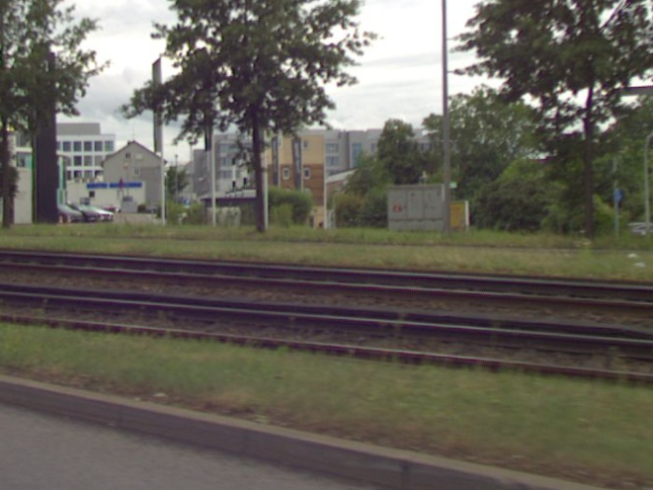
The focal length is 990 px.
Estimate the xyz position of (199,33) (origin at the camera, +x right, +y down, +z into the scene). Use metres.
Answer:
(-3.97, -6.39, 30.09)

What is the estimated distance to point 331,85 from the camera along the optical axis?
30.5 meters

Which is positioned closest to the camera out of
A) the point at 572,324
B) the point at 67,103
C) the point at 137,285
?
the point at 572,324

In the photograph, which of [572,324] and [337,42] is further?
[337,42]

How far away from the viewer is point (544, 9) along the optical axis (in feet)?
85.5

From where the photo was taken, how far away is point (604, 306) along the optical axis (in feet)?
36.9

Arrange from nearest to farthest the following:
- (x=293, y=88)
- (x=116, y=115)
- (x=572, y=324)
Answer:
(x=572, y=324), (x=293, y=88), (x=116, y=115)

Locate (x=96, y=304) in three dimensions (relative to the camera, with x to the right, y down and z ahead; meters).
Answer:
(-2.92, 0.74, 12.26)

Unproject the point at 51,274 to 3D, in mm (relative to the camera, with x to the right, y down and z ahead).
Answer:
(-4292, 457, 15023)

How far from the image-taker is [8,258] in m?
17.4

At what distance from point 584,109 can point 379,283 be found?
15.9 m

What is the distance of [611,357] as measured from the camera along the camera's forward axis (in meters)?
9.34

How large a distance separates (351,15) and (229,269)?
17326mm

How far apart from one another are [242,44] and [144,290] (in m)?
19.3

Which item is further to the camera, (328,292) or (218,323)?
(328,292)

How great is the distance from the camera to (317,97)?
29.6 metres

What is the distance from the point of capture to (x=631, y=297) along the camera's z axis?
1251 cm

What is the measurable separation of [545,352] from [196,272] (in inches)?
281

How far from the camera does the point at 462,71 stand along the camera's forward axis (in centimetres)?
3020

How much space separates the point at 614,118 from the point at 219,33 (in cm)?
1233

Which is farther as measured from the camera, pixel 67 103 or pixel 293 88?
pixel 67 103

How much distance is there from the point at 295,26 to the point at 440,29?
4.48 m

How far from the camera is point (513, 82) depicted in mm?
26475
